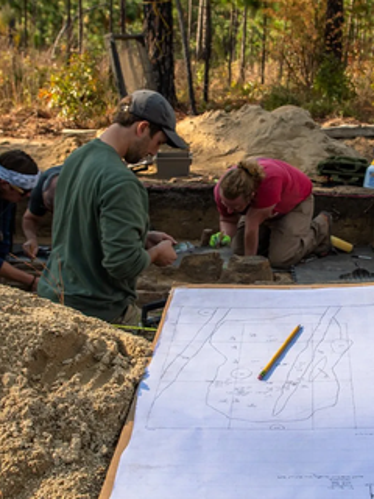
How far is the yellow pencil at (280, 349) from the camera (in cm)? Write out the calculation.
Edges: (301, 325), (258, 380)
Actual span parallel to the image plane ≈ 21.2 cm
Apparent span = √((301 − 258)² + (380 − 325)²) = 70 px
Focal length ≈ 710 px
Distance = focal length × actual span / apparent span = 710 × 21.2 / 70 = 215.0 cm
